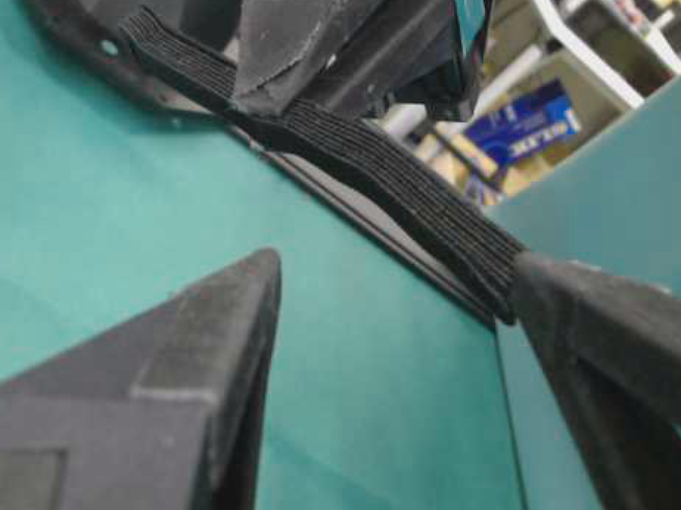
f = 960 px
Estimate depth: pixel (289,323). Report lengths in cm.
56.1
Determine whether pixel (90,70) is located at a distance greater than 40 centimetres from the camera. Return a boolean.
true
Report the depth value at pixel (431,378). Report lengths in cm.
64.5
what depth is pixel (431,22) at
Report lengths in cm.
25.2
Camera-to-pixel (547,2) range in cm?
251.8
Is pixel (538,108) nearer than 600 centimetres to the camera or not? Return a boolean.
true
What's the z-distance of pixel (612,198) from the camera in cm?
77.3
